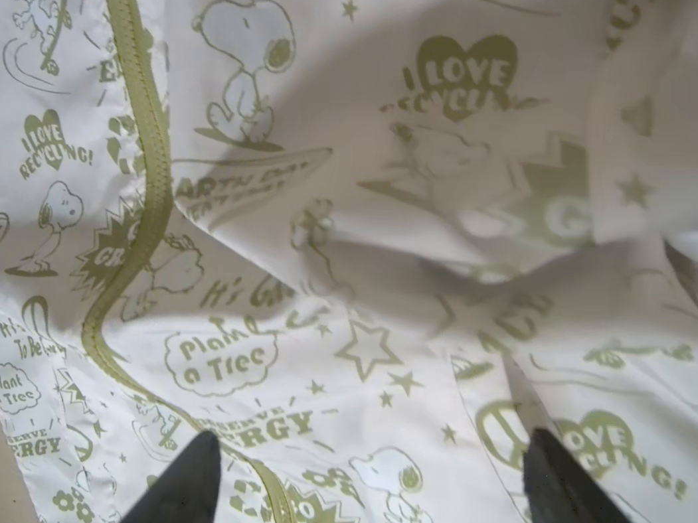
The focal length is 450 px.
> What depth does the camera see the cloth @ x=281, y=99 at in inches?
~6.9 in
> how far is the zipper @ x=148, y=130 in front of gripper along the direction its pointing
In inches, please.
~5.9 in
> Checking alignment with the zipper @ x=148, y=130: does the arm go left or right?
Left
> What planar move lines the claw up with the cloth @ x=281, y=99, no forward motion in inches?
Left by 1.4 in / up by 1.7 in
> From the camera's perspective on the wrist, up or down to point at the zipper @ x=148, y=130?
Up
